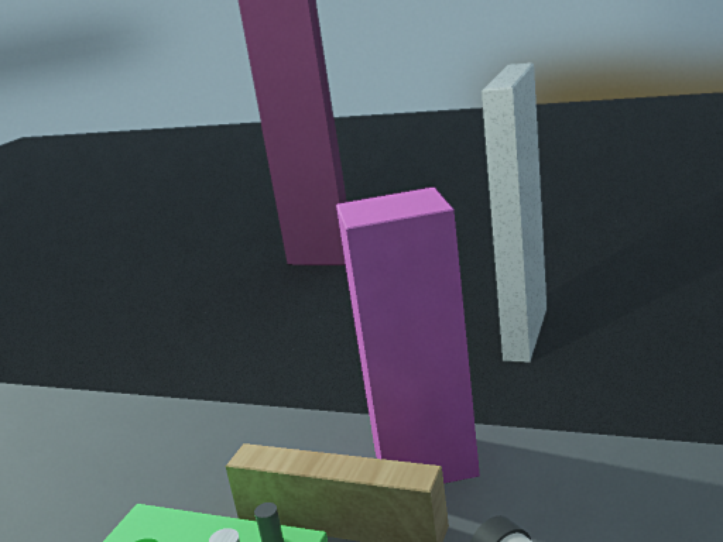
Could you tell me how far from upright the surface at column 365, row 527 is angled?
approximately 0 degrees

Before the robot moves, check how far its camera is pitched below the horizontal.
approximately 22 degrees

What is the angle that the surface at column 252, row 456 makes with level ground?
approximately 0 degrees

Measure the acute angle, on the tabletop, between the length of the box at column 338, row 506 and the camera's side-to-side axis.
approximately 21 degrees

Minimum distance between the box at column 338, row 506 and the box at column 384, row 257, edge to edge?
approximately 2 cm

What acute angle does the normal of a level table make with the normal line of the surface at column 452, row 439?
approximately 90 degrees

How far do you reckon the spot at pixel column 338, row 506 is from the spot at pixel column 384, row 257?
approximately 14 cm

